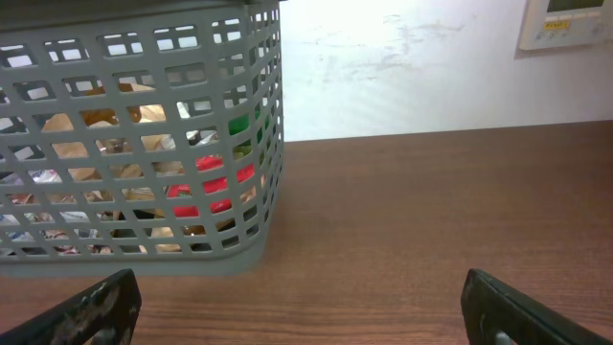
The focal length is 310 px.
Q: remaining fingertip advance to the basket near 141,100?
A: About 142 mm.
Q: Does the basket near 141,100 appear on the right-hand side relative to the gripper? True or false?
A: False
